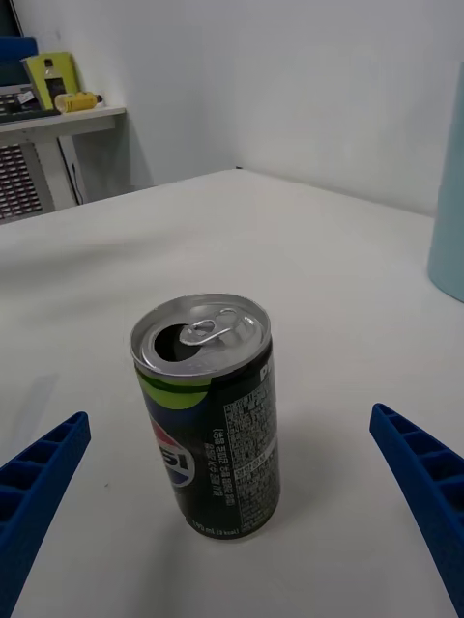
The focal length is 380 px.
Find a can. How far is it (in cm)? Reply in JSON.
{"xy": [208, 384], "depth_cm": 12.2}
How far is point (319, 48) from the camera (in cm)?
55.6
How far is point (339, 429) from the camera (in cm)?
22.3
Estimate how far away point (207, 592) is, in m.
0.16
